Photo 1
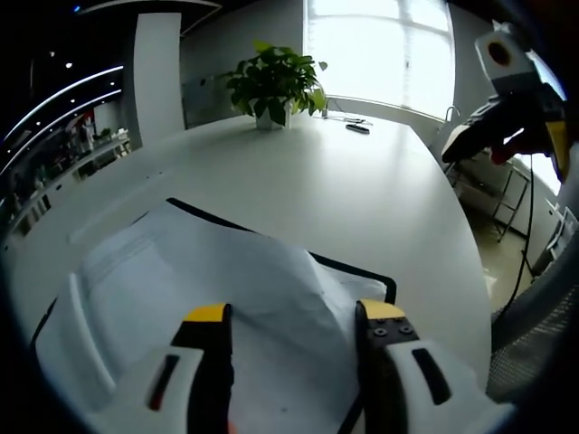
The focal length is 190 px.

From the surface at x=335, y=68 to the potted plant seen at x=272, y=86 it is 1801 millimetres.
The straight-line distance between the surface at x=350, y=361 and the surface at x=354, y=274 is 82 millimetres.
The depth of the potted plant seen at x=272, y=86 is 515 millimetres.
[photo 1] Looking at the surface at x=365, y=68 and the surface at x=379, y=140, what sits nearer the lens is the surface at x=379, y=140.
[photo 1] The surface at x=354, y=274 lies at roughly 151 millimetres from the camera.
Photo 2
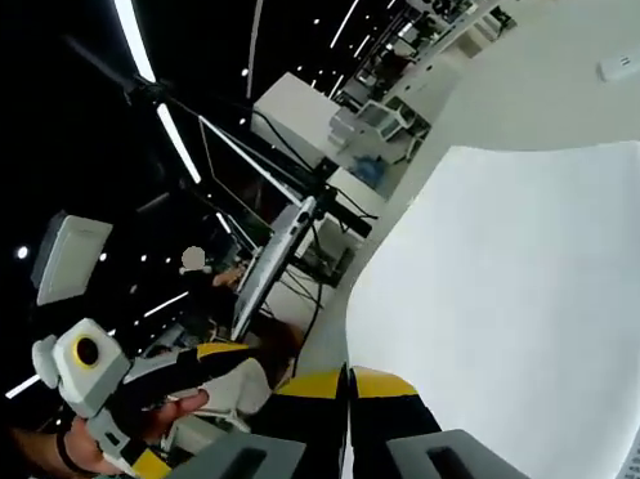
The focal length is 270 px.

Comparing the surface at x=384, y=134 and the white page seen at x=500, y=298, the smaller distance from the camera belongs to the white page seen at x=500, y=298.
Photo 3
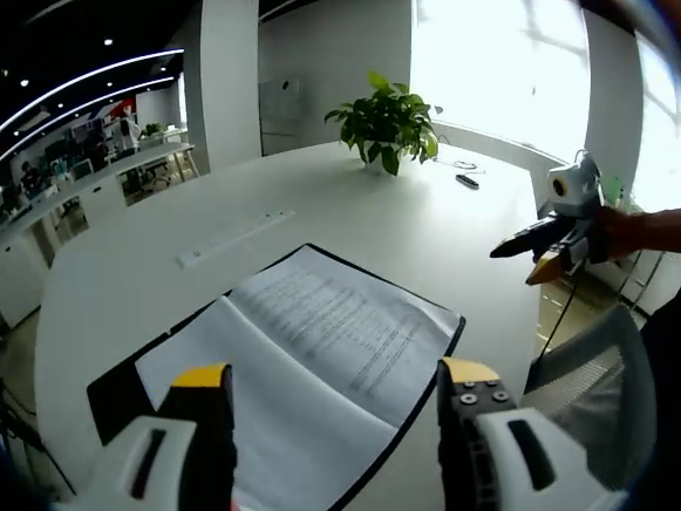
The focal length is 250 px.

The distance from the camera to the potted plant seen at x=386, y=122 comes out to 704 millimetres.
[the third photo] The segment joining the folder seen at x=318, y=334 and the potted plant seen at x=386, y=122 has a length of 689 millimetres.
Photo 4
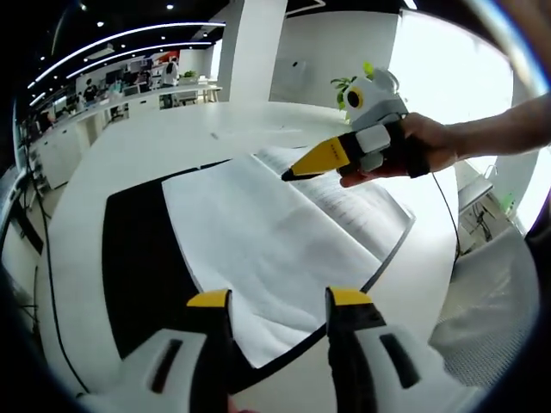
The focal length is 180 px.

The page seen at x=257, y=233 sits 208 millimetres from the camera.
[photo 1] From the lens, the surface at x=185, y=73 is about 2280 millimetres away.
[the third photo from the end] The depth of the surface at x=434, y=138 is 522 millimetres.
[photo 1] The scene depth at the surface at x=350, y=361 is 77 millimetres.
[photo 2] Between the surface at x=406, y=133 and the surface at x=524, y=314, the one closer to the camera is the surface at x=524, y=314.
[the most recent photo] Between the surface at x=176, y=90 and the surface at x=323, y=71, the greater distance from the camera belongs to the surface at x=323, y=71.
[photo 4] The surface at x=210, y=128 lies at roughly 484 millimetres from the camera.
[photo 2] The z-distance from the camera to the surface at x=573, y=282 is 108 millimetres.
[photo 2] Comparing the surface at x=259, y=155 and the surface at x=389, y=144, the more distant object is the surface at x=389, y=144.
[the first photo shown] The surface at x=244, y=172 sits 323 millimetres from the camera.
